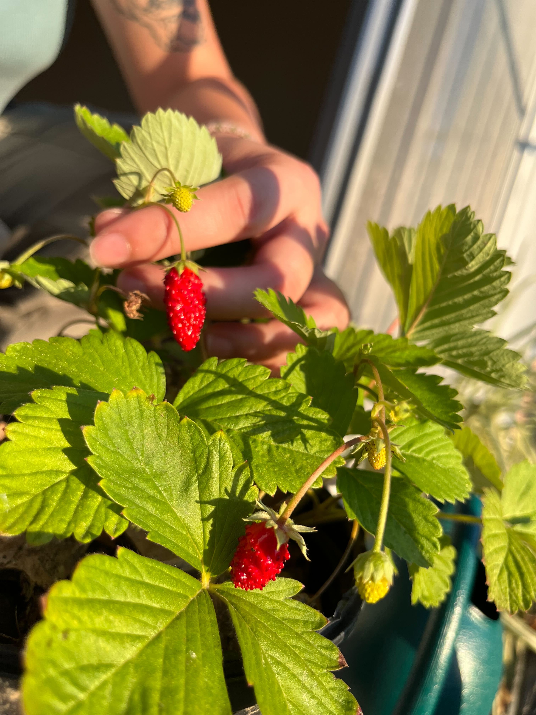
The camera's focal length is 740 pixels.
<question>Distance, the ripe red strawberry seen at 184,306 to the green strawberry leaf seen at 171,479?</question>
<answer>5.7 cm</answer>
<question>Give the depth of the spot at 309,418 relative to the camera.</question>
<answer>20.5 cm</answer>
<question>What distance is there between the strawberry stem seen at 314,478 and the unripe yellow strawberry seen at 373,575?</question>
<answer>3.0 cm</answer>
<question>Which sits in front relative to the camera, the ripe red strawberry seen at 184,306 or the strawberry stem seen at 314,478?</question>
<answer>the strawberry stem</answer>
